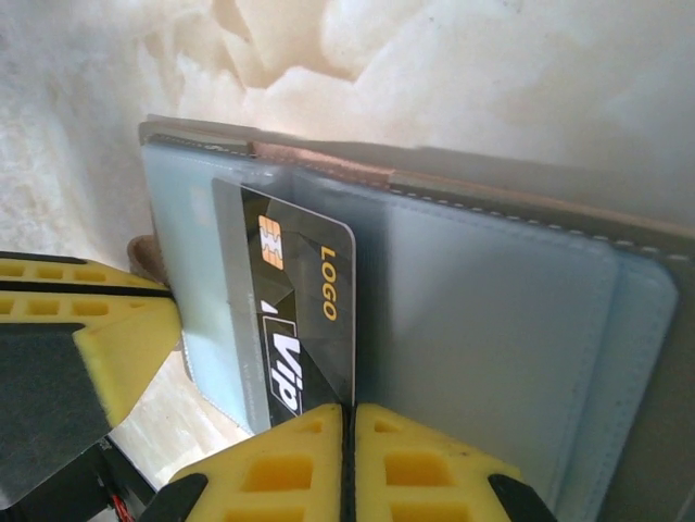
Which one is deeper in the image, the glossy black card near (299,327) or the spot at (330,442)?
The glossy black card near (299,327)

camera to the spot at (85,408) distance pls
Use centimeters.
12.1 cm

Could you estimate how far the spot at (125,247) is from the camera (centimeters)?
18.7 cm

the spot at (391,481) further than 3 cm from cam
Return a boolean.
True

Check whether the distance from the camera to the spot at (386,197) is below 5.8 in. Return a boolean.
True

